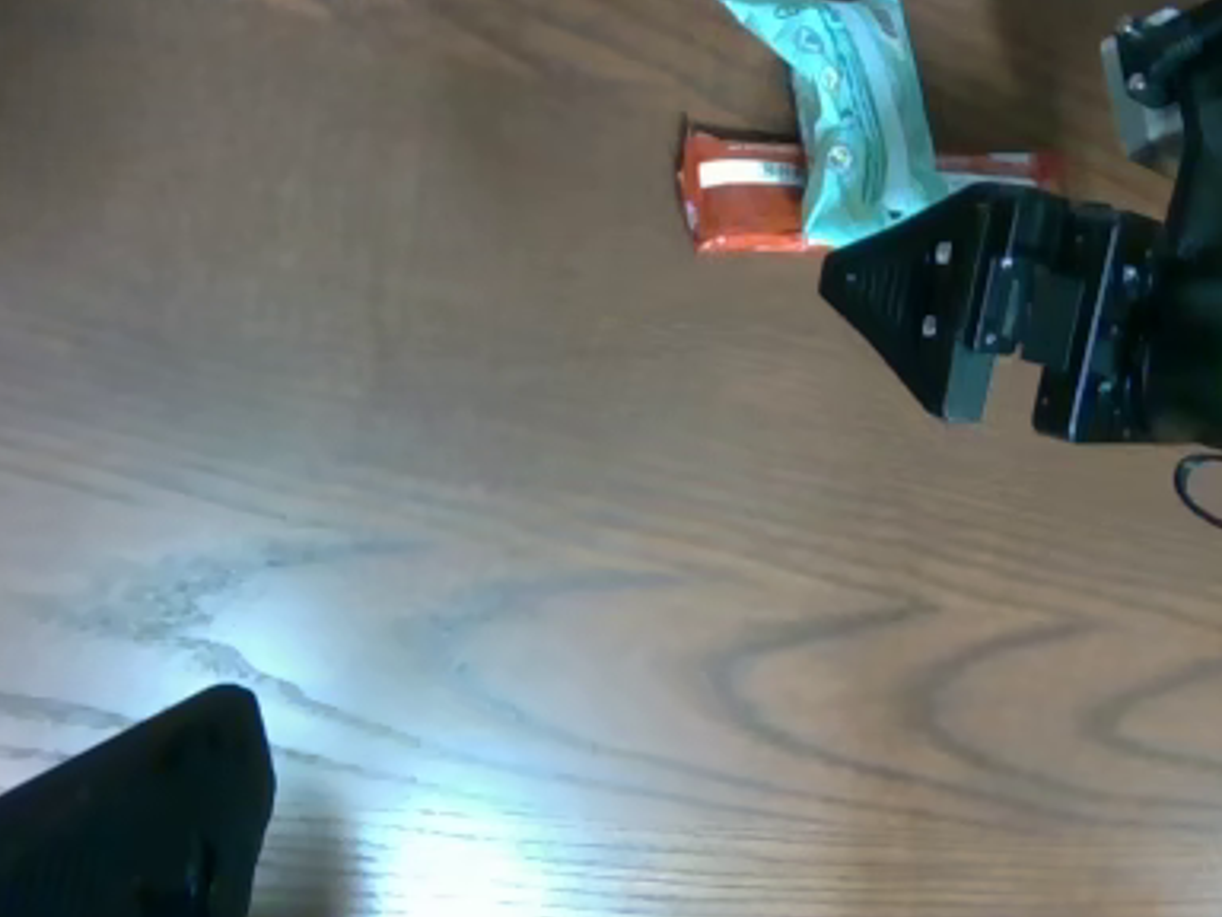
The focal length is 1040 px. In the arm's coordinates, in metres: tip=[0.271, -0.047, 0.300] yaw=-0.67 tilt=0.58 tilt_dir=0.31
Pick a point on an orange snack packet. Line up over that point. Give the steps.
Orange snack packet: at (739, 173)
Where the gripper would land: (465, 481)
Gap right in the image: about 0.100 m
Gap up in the image: about 0.120 m
Image right, in the arm's axes = (cos(yaw), sin(yaw)) = (cos(-0.67), sin(-0.67)) = (0.784, -0.621)
Image up, in the arm's axes = (-sin(yaw), cos(yaw)) = (0.621, 0.784)
Move = gap right * image right + gap up * image up = 0.100 * (0.784, -0.621) + 0.120 * (0.621, 0.784) = (0.153, 0.032) m
Target = tip + move = (0.271, -0.047) + (0.153, 0.032) = (0.424, -0.015) m
Length of the move = sqrt(0.153^2 + 0.032^2) = 0.156 m
Lined up already (within 0.02 m)? 0.156 >= 0.02, so no
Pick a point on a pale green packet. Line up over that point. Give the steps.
Pale green packet: at (841, 42)
Where the gripper would land: (465, 481)
Gap right in the image: about 0.129 m
Gap up in the image: about 0.166 m
Image right, in the arm's axes = (cos(yaw), sin(yaw)) = (cos(-0.67), sin(-0.67)) = (0.784, -0.621)
Image up, in the arm's axes = (-sin(yaw), cos(yaw)) = (0.621, 0.784)
Move = gap right * image right + gap up * image up = 0.129 * (0.784, -0.621) + 0.166 * (0.621, 0.784) = (0.204, 0.050) m
Target = tip + move = (0.271, -0.047) + (0.204, 0.050) = (0.475, 0.003) m
Length of the move = sqrt(0.204^2 + 0.050^2) = 0.210 m
Lined up already (within 0.02 m)? 0.210 >= 0.02, so no
